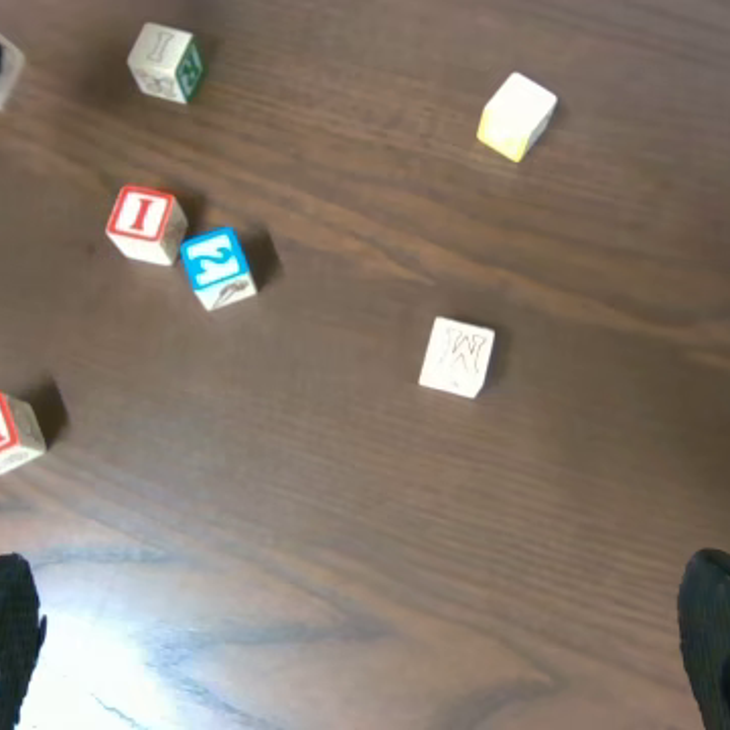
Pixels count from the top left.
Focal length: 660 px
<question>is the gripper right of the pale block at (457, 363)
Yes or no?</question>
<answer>no</answer>
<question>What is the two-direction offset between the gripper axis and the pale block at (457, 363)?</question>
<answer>right: 5.2 cm, down: 6.4 cm</answer>
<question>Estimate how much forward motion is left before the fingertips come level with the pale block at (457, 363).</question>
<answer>22.3 cm</answer>
